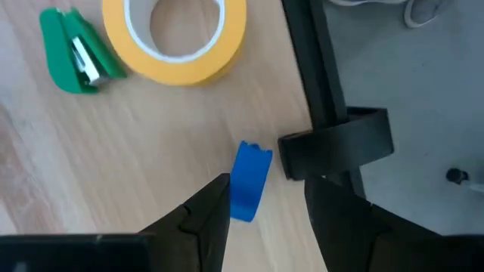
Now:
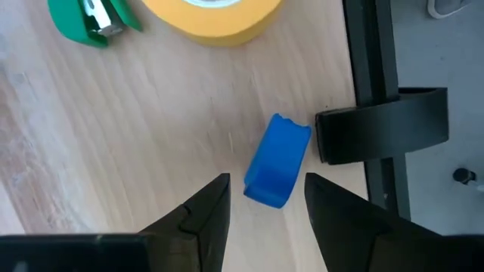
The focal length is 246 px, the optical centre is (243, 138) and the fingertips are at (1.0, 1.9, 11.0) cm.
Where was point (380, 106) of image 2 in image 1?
[332, 128]
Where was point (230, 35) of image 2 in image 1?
[197, 82]
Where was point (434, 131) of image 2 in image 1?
[381, 145]
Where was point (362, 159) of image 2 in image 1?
[322, 173]
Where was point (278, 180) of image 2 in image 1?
[248, 197]
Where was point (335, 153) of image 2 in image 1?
[298, 170]
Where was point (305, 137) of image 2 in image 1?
[267, 159]
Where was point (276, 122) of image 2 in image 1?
[242, 148]
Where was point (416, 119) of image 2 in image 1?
[363, 136]
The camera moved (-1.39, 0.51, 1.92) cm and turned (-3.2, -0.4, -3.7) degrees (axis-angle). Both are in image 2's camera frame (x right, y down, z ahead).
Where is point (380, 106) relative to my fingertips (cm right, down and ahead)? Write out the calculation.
Match in image 1: (332, 128)
Lens distortion: small
Without the rotation = (332, 128) rotated by (3.2, 0.4, 3.7) degrees = (335, 120)
Shift in x = 335 - 380 = -45 px
Pixels from centre = 335 - 243 = 92 px
Depth = (focal length * move right - pixels from centre * move ahead) / shift = (246 * (-1.39) - 92 * 1.92) / (-45) = (-341.94 - 176.64) / (-45) = -518.58 / (-45) = 11.5 cm
Right of the camera = (x - centre x) * depth / focal length = (380 - 243) * 11.5 / 246 = 6.4 cm
Down from the camera = (y - centre y) * depth / focal length = (106 - 138) * 11.5 / 246 = -1.5 cm
Offset = (right, down, depth) - fingertips = (6.4, -1.5, 11.5) - (1.0, 1.9, 11.0) = (5.4, -3.4, 0.5) cm
Is that point where the fingertips would close? no
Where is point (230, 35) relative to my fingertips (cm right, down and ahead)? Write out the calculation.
Match in image 1: (197, 82)
Lens distortion: small
Without the rotation = (197, 82) rotated by (3.2, 0.4, 3.7) degrees = (202, 65)
Shift in y = 65 - 35 = 30 px
Pixels from centre = 65 - 138 = -73 px
Depth = (focal length * move down - pixels from centre * move ahead) / shift = (246 * 0.51 - (-73) * 1.92) / 30 = (125.46 - (-140.16)) / 30 = 265.62 / 30 = 8.9 cm
Right of the camera = (x - centre x) * depth / focal length = (230 - 243) * 8.9 / 246 = -0.5 cm
Down from the camera = (y - centre y) * depth / focal length = (35 - 138) * 8.9 / 246 = -3.7 cm
Offset = (right, down, depth) - fingertips = (-0.5, -3.7, 8.9) - (1.0, 1.9, 11.0) = (-1.5, -5.6, -2.1) cm
Is that point where the fingertips would close? no
